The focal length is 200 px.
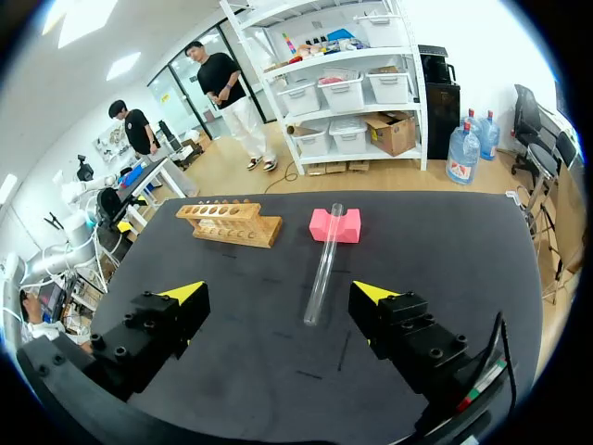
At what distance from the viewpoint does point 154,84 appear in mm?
3341

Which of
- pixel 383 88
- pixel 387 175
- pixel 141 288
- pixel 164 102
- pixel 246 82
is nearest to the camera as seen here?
pixel 141 288

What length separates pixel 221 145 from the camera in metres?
3.575

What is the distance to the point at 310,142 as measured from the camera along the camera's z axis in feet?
5.126

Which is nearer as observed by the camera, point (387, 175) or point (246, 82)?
point (387, 175)

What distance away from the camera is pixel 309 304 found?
0.835ft

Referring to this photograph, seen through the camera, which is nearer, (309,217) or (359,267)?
(359,267)

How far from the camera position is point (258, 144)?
6.325ft

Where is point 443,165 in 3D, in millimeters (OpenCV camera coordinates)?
(1373, -439, 1245)

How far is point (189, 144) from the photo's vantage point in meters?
3.523

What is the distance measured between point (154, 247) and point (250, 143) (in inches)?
66.13

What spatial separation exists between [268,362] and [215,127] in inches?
190.34

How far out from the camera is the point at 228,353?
0.244 metres

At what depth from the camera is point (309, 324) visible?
241mm

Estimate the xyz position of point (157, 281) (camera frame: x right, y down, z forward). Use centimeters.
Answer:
(-33.5, 17.1, 41.3)

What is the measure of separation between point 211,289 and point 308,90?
138.7 cm

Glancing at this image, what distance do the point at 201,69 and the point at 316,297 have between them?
2.005 m

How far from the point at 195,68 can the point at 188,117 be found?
1.335 metres

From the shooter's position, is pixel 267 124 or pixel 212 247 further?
pixel 267 124

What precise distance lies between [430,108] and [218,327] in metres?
1.767

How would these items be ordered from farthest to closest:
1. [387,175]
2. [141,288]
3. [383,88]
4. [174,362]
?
1. [387,175]
2. [383,88]
3. [141,288]
4. [174,362]

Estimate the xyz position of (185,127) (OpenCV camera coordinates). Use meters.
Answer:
(-2.585, -2.314, 4.268)

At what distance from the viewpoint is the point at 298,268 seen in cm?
31.6
